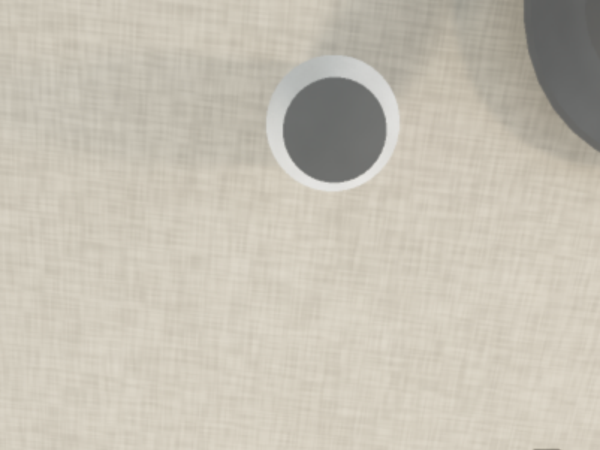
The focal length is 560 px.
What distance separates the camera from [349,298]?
289 millimetres

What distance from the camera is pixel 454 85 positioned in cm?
26.4

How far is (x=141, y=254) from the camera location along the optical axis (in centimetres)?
28.8

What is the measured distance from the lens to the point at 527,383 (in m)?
0.296

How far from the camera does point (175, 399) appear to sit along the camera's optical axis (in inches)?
12.06

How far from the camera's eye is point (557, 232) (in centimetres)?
27.8

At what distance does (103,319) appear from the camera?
29.7cm

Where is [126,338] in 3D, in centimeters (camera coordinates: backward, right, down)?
(-29.9, -9.3, 6.1)

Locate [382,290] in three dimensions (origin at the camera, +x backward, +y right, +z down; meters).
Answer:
(-0.288, 0.042, 0.035)

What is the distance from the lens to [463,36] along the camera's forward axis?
0.259m
